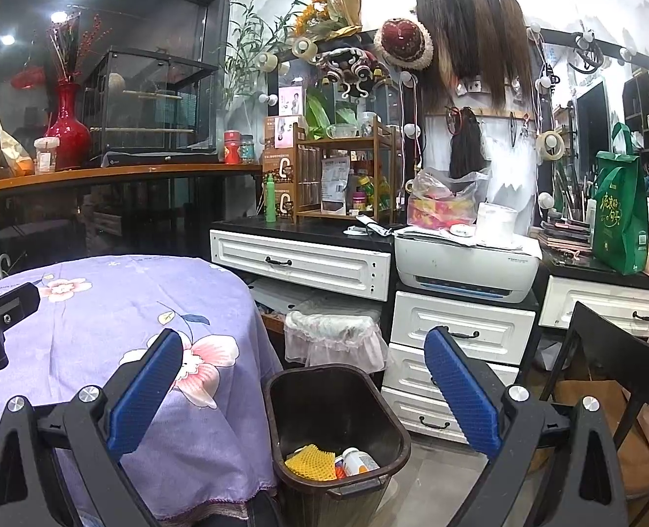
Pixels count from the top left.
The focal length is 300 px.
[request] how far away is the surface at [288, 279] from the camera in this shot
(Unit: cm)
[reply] 105.3cm
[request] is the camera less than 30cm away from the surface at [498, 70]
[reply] no
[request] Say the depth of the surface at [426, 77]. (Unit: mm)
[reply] 966mm
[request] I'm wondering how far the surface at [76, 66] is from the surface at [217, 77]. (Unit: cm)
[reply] 79.2cm
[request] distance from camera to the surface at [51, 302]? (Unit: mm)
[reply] 426mm
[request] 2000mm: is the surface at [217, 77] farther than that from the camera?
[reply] no
